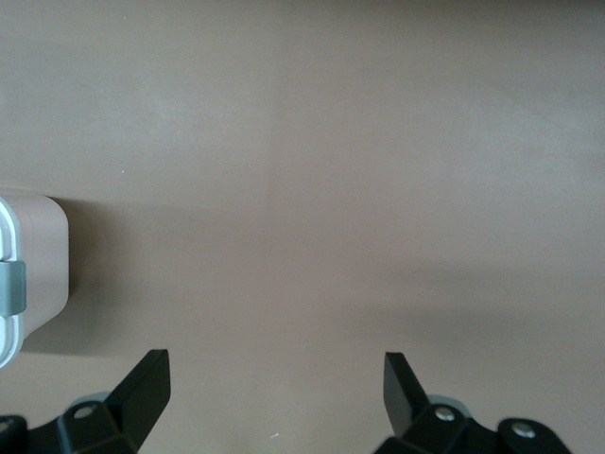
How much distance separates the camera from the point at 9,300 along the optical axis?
16.23 inches

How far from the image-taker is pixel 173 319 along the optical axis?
1.937ft

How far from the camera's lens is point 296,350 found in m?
0.60

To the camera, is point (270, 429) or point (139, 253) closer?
point (139, 253)

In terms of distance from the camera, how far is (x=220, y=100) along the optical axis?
1.774 ft

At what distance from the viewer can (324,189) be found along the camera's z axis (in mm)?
559

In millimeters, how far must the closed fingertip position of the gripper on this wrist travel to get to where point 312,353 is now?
458

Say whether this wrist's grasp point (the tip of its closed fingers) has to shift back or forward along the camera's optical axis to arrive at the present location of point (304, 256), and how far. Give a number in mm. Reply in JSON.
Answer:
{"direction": "forward", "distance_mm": 410}

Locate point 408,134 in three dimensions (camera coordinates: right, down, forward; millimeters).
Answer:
(156, -140, 547)

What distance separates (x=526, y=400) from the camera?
1.994ft

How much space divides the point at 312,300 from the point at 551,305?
38.6 centimetres

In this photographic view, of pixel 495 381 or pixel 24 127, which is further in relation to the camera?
pixel 495 381

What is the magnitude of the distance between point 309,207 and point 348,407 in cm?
34.2

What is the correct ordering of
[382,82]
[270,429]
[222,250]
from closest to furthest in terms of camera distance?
[382,82], [222,250], [270,429]

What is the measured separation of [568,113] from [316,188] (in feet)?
1.29

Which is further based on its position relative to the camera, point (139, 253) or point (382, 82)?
point (139, 253)

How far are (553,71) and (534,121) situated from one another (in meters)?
0.07

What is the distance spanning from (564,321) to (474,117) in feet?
1.18

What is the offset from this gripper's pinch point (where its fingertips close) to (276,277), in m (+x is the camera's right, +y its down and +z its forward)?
(-0.034, 0.018, 0.415)

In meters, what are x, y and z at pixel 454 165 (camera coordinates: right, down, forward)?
(0.227, -0.095, 0.553)

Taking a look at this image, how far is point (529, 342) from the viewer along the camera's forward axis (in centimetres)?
59.3

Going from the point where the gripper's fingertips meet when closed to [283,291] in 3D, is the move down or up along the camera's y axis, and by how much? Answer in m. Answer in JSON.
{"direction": "down", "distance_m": 0.041}

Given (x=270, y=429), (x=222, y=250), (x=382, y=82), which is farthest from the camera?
(x=270, y=429)

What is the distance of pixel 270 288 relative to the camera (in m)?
0.58

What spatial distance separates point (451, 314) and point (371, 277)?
0.14 m

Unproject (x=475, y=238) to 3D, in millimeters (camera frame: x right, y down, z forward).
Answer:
(266, 16, 569)

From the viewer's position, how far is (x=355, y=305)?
58.5cm
